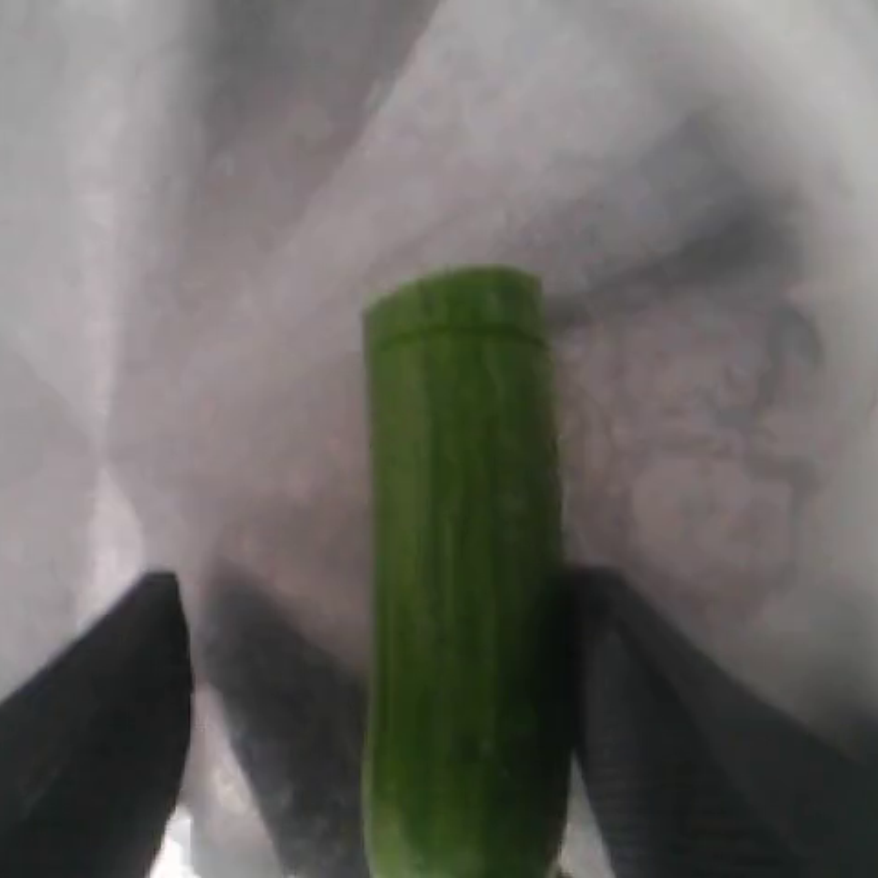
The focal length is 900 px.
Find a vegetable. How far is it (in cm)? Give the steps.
Position in the image: (461, 586)
Opposite edges: (375, 572), (558, 572)
Apparent size = 558 - 375 = 183 px
True size ~ 2.3 cm
Distance from the camera = focal length * true size / apparent size = 900 * 2.3 / 183 = 11.3 cm
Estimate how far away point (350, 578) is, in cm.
12.5
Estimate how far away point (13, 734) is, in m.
0.079
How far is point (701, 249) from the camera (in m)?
0.126
